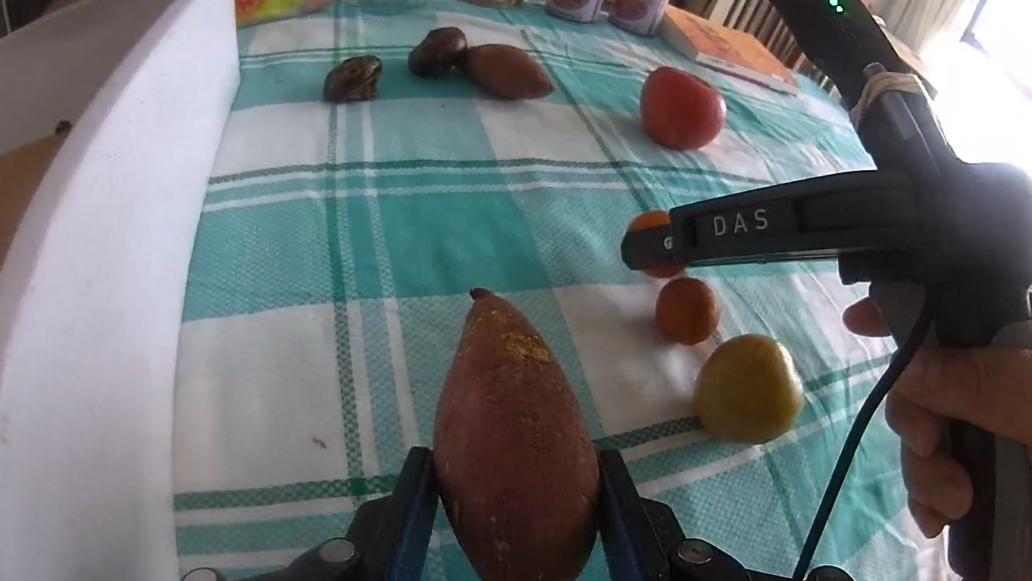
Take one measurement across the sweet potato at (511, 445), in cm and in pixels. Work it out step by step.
Real size ≈ 3.7 cm
Edges: (437, 473), (583, 420)
Apparent size = √((583 - 437)² + (473 - 420)²) = 155 px
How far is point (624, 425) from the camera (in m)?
0.193
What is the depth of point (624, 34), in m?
0.477
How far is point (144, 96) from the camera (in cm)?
11.8
